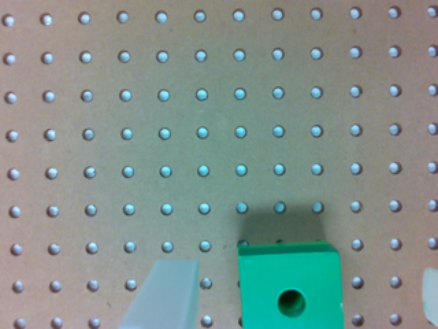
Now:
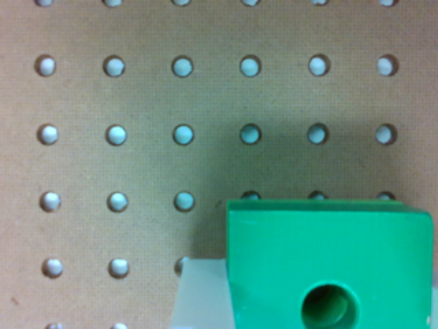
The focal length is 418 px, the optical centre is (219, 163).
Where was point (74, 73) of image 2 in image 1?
[143, 175]
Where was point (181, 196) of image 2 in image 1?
[203, 243]
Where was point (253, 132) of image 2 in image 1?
[244, 206]
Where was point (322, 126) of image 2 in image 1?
[282, 203]
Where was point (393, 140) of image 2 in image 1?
[322, 210]
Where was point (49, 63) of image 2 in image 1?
[129, 170]
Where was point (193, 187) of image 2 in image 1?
[210, 237]
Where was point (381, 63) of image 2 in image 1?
[313, 168]
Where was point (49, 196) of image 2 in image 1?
[129, 243]
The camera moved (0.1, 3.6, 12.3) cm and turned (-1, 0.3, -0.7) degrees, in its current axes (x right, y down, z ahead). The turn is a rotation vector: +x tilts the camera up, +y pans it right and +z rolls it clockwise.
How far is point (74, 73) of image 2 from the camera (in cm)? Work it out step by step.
In image 1: (143, 175)
Lens distortion: small
With the camera's turn undone = (143, 175) rotated by (1, -0.3, 0.7) degrees = (141, 167)
Shift in y = 167 − 73 = 94 px
Pixels from centre = 167 − 163 = 4 px
Depth = (focal length × move down − pixels from centre × move ahead) ÷ shift = (418 × 3.6 − 4 × 12.3) ÷ 94 = (1504.8 − 49.2) ÷ 94 = 1455.6 ÷ 94 = 15.5 cm
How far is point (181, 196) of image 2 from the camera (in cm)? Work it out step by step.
In image 1: (203, 243)
Lens distortion: small
With the camera's turn undone = (203, 243) rotated by (1, -0.3, 0.7) degrees = (200, 235)
Shift in y = 235 − 196 = 39 px
Pixels from centre = 235 − 163 = 72 px
Depth = (focal length × move down − pixels from centre × move ahead) ÷ shift = (418 × 3.6 − 72 × 12.3) ÷ 39 = (1504.8 − 885.6) ÷ 39 = 619.2 ÷ 39 = 15.9 cm
